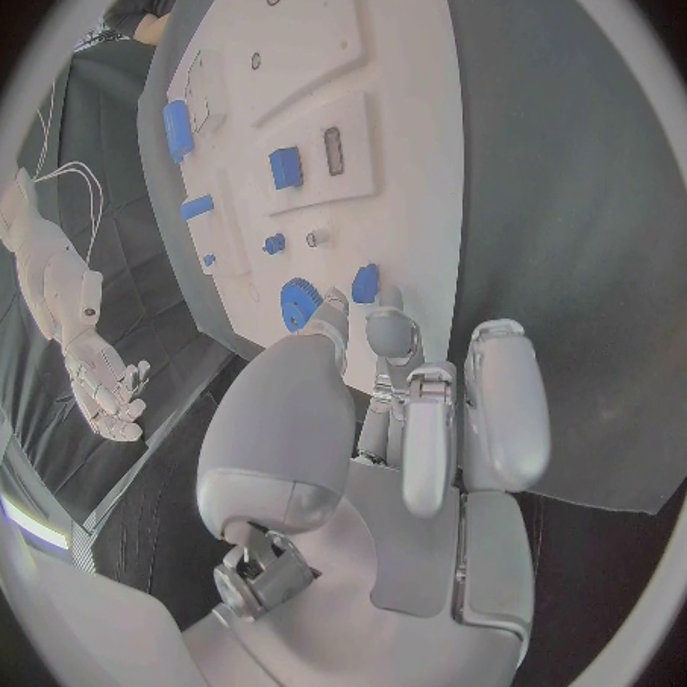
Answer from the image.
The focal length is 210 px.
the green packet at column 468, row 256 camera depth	not in the image
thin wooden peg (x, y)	not in this picture
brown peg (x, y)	not in view
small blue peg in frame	yes
